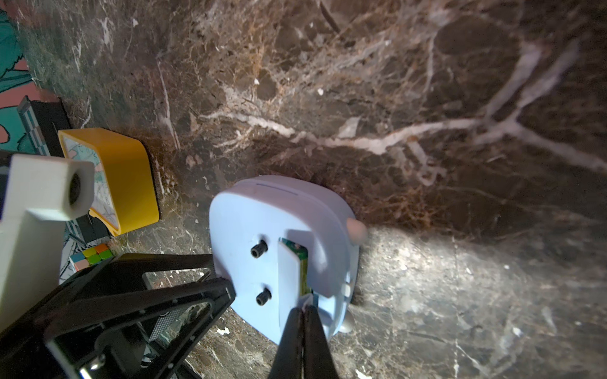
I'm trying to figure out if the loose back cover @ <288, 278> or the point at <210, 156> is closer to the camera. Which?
The loose back cover @ <288, 278>.

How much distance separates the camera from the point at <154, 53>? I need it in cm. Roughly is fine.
18 cm.

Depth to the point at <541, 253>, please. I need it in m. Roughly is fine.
0.08 m.

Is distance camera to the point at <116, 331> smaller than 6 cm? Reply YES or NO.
NO.

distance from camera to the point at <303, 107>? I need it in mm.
122 mm.

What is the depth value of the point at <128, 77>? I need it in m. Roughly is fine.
0.22 m.

